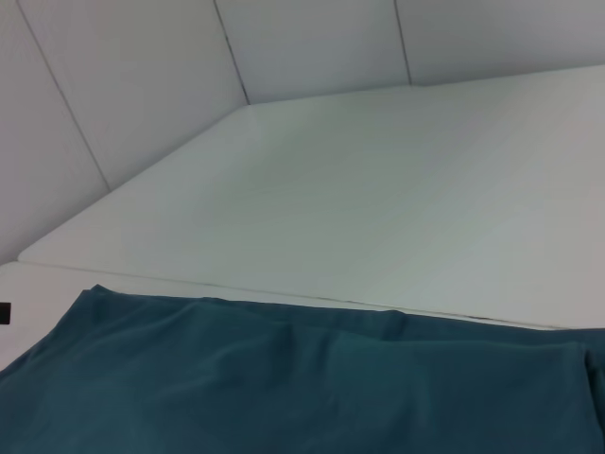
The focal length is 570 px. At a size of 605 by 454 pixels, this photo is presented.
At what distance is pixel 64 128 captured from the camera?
91.8cm

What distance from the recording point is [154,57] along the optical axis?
1049mm

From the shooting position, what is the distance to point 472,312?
1.426ft

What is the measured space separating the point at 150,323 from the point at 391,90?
66.2cm

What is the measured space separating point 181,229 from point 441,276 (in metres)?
0.39

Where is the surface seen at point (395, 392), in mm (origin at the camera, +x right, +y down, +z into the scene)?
(58, 108, 382)

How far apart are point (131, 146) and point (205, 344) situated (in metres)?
0.62

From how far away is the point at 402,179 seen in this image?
0.68 meters

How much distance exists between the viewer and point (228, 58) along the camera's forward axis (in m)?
1.20

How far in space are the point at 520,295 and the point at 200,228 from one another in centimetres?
42.4

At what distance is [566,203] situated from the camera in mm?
529

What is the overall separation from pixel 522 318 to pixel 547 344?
0.117ft

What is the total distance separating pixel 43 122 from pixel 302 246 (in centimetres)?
52.2

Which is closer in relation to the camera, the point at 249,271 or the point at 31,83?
the point at 249,271

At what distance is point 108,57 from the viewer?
0.97m

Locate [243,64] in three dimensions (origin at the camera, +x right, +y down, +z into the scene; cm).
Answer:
(-13.3, -33.8, 118.5)

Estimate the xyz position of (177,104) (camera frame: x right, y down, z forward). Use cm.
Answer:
(-24.9, -23.8, 109.8)

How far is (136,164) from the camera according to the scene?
3.388 feet

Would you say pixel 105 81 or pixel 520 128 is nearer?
pixel 520 128

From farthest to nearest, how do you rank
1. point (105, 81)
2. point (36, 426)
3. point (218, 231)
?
point (105, 81)
point (218, 231)
point (36, 426)

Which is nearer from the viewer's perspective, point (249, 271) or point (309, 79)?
point (249, 271)

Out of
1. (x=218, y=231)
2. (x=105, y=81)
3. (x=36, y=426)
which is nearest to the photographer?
(x=36, y=426)

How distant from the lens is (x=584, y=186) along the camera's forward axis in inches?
21.49
